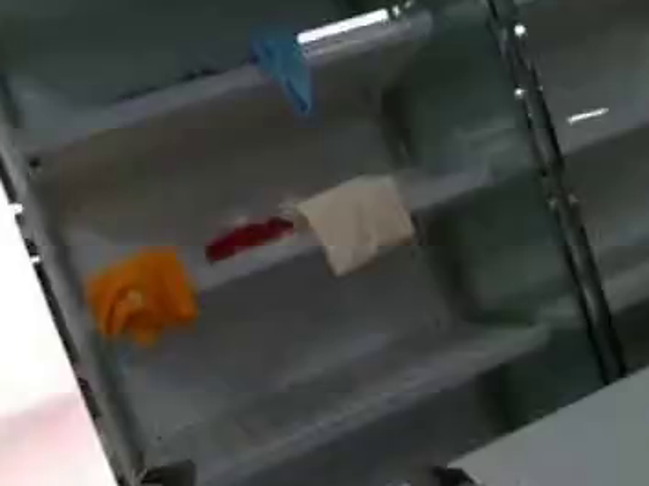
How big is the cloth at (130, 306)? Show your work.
True size ≈ 17.4 cm
Edge pixels: (98, 322), (185, 279)
Size in the image = √((185 - 98)² + (322 - 279)²) = 97 px
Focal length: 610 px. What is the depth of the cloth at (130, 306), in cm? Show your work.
Depth = focal length × true size / size in the image = 610 × 17.4 / 97 = 109.4 cm
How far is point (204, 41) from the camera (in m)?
1.529
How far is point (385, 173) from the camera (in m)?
1.615
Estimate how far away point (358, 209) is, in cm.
119.0
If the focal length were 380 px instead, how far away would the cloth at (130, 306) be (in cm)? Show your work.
Depth = focal length × true size / size in the image = 380 × 17.4 / 97 = 68.2 cm
